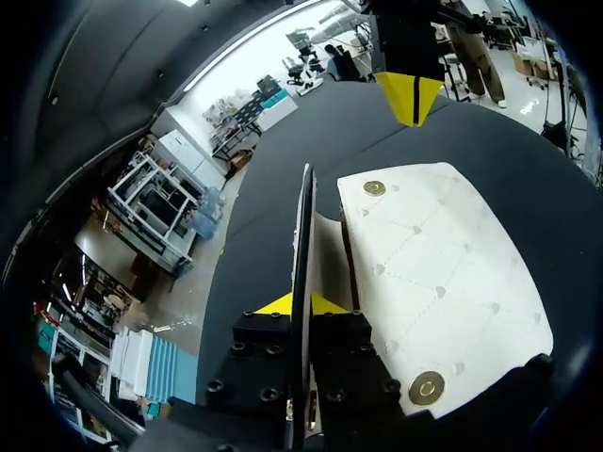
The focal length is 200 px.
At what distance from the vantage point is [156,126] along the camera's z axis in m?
4.053

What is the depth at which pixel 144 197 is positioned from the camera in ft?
9.312

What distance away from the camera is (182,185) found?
380.5cm

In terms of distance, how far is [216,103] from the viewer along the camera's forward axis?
4.413 meters

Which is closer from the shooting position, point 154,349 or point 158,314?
point 154,349

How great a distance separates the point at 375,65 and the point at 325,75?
5279 millimetres

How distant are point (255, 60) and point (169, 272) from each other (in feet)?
17.347

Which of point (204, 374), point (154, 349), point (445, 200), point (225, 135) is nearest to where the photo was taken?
point (445, 200)

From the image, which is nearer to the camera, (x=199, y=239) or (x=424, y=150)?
(x=424, y=150)

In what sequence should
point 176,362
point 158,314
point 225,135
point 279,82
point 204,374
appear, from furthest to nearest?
point 225,135, point 279,82, point 158,314, point 176,362, point 204,374

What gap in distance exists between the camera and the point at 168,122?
13.374 feet

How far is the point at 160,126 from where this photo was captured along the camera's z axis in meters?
4.079

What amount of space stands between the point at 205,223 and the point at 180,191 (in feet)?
4.219

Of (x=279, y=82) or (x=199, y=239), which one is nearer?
(x=199, y=239)

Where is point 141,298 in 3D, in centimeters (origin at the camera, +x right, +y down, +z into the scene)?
(-360.1, 166.8, 320.6)

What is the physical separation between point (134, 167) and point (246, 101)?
3.277 metres

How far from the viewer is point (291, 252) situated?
1.030 feet

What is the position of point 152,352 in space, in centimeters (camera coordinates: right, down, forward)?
(-106.0, 91.5, 89.1)

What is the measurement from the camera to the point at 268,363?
5.9 centimetres

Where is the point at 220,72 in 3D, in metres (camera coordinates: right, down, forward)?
(-2.162, -4.109, 3.891)

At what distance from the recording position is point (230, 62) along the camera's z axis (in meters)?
3.757

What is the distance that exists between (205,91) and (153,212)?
12.139 feet

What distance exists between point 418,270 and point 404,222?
0.045 metres
